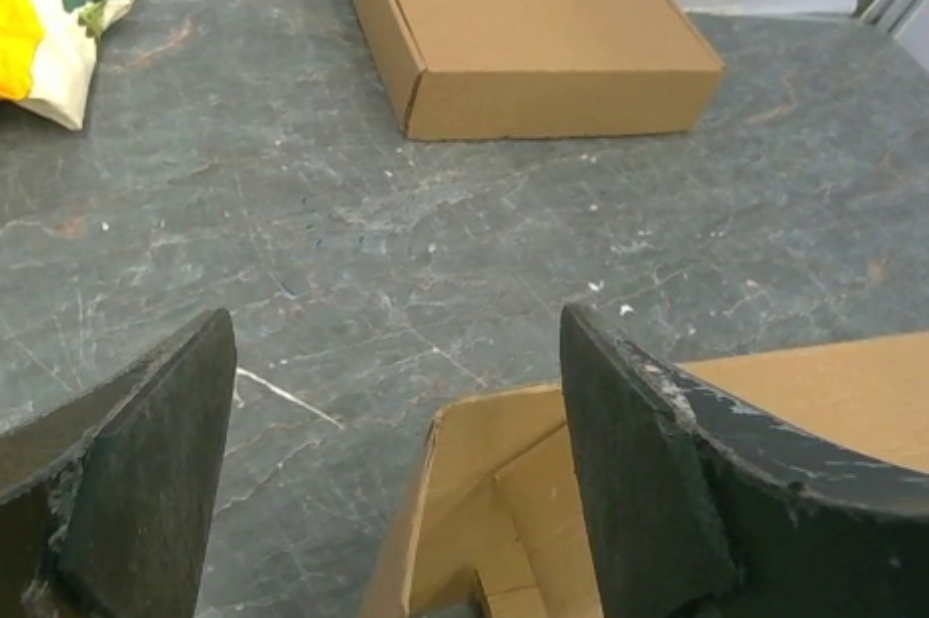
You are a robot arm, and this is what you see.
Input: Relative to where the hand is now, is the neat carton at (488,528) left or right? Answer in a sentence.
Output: To reach the neat carton at (488,528), the hand has to go right.
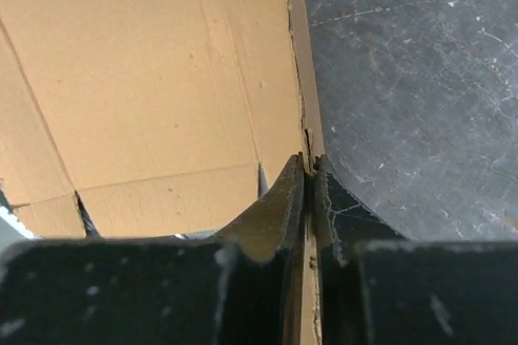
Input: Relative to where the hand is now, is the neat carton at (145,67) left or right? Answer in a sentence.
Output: To reach the neat carton at (145,67), the hand has to go left.
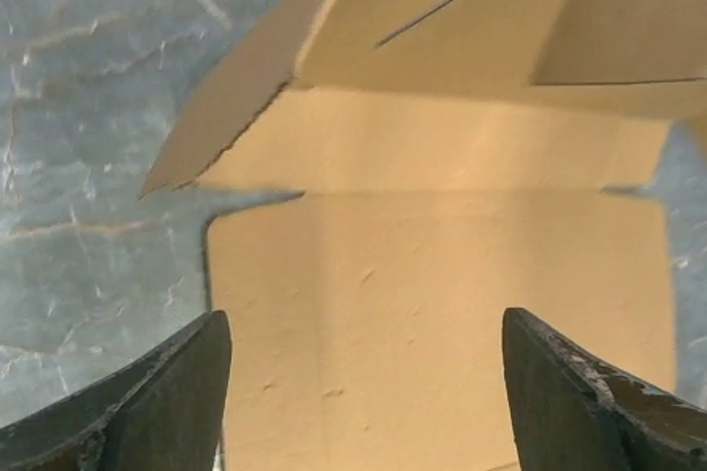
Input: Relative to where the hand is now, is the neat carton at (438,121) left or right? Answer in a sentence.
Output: To reach the neat carton at (438,121), the hand has to go right.
